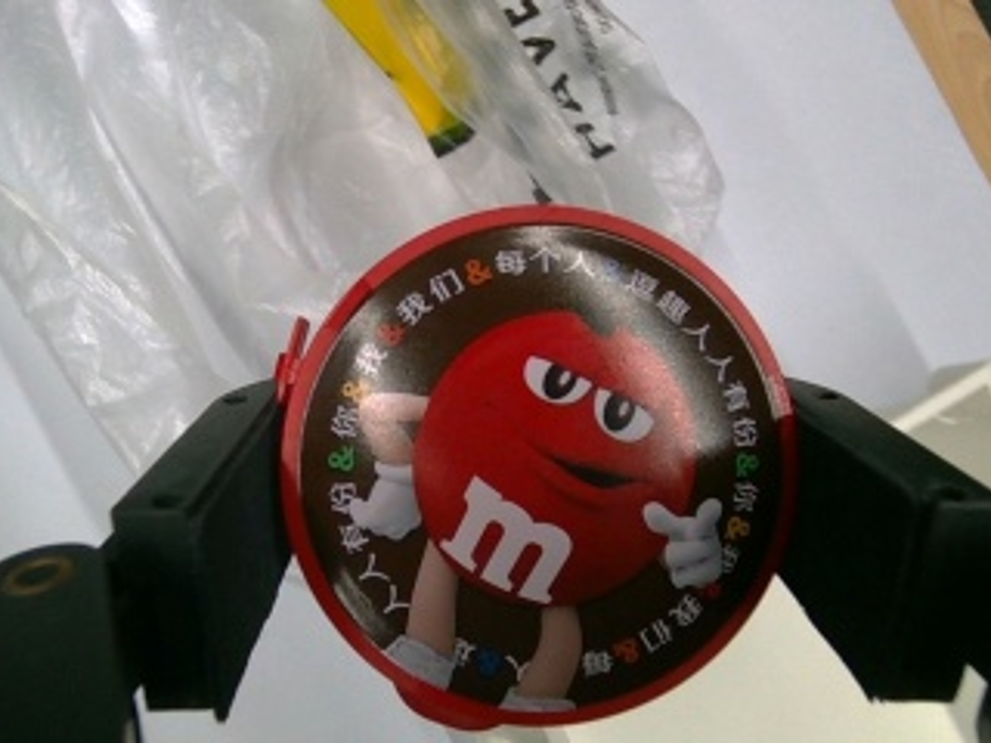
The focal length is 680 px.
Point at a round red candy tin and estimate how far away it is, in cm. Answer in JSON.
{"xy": [537, 447], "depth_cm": 8.1}
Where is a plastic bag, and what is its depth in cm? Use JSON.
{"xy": [190, 168], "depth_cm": 26.0}
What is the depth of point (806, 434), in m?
0.083
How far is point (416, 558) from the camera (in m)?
0.082
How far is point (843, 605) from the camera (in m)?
0.077
